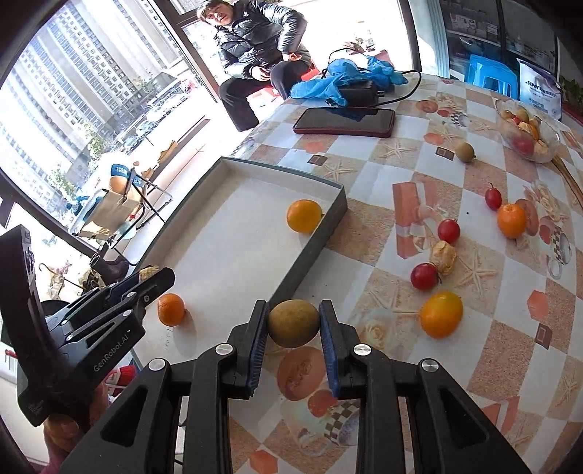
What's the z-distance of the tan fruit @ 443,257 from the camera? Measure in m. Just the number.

0.155

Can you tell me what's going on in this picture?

A black gripper reaches over a table with a patterned, checked cloth, with a round brown fruit at its fingertips, other fruits scattered around, a white tray with dark sides on the left, and a person sitting by large windows behind.

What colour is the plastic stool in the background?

Bright blue

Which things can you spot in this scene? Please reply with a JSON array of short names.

["black gripper", "round brown fruit", "orange fruits", "small red fruits", "white tray with dark sides", "patterned tablecloth", "clear bowl of fruit", "blue cloth or gloves", "dark flat case", "blue stool", "seated person", "windows"]

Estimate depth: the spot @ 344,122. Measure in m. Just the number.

0.298

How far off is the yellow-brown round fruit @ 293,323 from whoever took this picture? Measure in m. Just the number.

0.105

